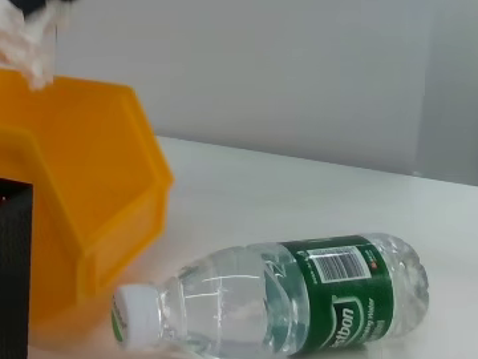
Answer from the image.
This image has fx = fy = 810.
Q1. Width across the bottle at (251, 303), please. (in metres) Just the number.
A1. 0.057

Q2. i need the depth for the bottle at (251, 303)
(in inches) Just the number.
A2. 16.7

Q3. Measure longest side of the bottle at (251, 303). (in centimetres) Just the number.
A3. 18.2

